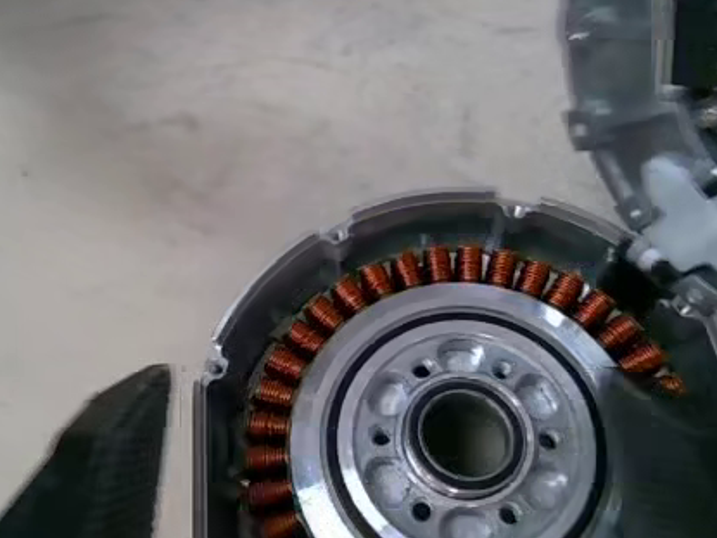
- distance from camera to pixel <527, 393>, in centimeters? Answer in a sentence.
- The camera sees pixel <527, 393> at a depth of 11.6 cm.
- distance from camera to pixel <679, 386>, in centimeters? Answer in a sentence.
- The estimated depth of pixel <679, 386> from the camera is 11.0 cm.
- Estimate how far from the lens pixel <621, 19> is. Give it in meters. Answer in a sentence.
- From where the picture was taken, pixel <621, 19> is about 0.102 m away.
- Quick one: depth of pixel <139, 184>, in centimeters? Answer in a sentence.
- From where the picture was taken, pixel <139, 184> is about 16.5 cm away.
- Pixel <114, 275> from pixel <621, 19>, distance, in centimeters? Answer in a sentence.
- Pixel <114, 275> and pixel <621, 19> sit about 11.3 cm from each other.
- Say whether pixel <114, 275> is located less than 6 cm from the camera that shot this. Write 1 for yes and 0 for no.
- 0
